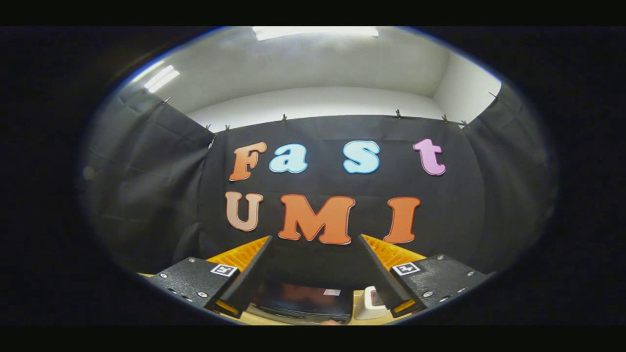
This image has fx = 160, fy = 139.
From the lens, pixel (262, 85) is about 2.0m away.
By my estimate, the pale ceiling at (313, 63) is 1.6m from the camera.
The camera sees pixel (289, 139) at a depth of 1.0m.
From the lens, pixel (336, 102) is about 2.0m away.
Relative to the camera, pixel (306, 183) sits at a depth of 0.9m.
